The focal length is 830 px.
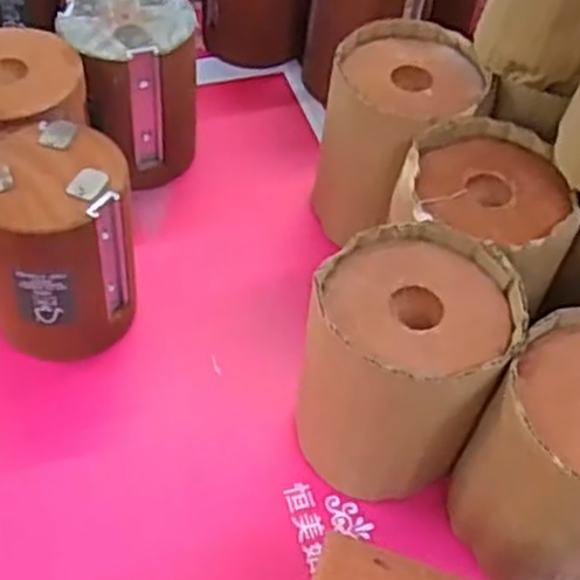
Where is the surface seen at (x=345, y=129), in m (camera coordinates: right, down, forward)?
(0.029, -0.085, 0.448)

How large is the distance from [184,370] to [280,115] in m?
0.22

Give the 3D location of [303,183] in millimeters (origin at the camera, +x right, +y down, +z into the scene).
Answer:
(8, -69, 545)

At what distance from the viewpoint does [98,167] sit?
39.5 centimetres

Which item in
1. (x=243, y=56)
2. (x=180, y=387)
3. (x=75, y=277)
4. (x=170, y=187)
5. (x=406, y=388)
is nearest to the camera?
(x=406, y=388)

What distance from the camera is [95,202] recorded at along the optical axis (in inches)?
14.96

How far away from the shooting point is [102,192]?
38.5cm

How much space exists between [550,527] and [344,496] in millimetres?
103

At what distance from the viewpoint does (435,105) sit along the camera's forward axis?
43.9 centimetres

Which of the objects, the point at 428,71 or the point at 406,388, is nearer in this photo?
the point at 406,388

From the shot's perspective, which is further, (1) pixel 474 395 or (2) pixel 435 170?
(2) pixel 435 170

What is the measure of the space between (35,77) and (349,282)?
8.03 inches

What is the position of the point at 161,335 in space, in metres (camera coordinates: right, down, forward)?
(-0.072, 0.025, 0.462)

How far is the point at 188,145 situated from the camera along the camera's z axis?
53.5 cm

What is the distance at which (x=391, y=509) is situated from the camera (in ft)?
1.34

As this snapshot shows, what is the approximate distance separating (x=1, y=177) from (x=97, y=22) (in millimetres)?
131

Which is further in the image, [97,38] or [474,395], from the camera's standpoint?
[97,38]

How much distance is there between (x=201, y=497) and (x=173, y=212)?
0.614 feet

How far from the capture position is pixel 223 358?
455 millimetres

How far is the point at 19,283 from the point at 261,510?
0.16 metres

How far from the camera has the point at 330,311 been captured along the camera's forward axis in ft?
1.16

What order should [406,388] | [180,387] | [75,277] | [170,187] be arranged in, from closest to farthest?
[406,388], [75,277], [180,387], [170,187]

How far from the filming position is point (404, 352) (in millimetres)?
343
